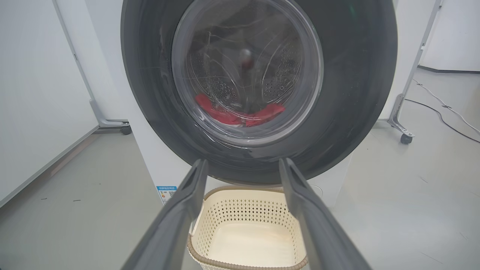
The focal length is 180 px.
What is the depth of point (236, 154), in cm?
41.9
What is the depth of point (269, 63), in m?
0.392
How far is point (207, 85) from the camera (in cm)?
42.9
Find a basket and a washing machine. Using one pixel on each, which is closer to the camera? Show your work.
Basket: at (245, 235), depth ≈ 52.2 cm
Washing machine: at (254, 78), depth ≈ 41.7 cm
Compare the depths: 41.7 < 52.2
Closer to the camera: washing machine
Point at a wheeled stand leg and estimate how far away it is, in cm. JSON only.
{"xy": [407, 136], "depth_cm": 88.6}
